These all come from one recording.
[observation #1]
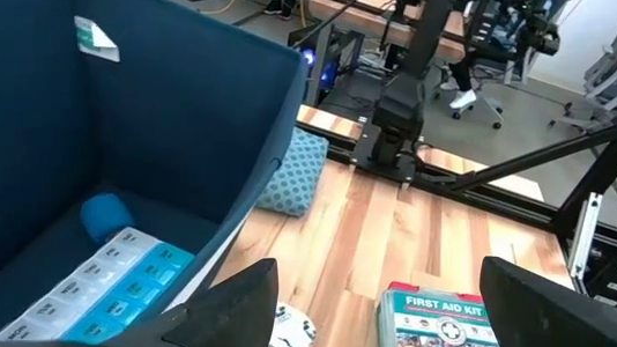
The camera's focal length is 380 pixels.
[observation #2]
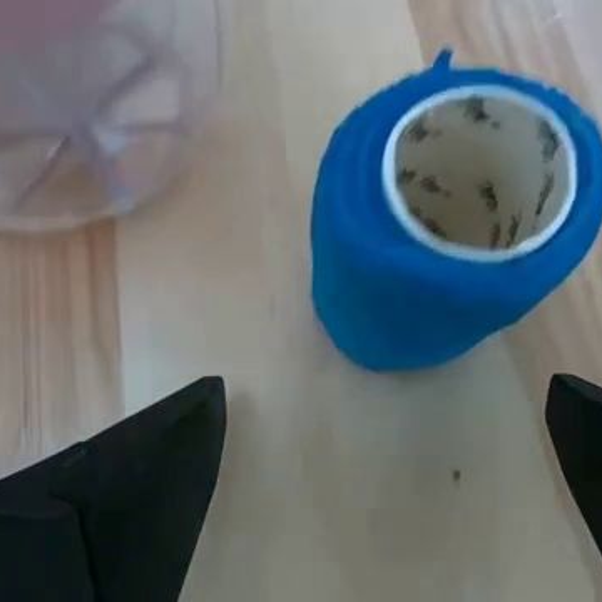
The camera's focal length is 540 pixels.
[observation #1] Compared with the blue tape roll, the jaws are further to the right in the image.
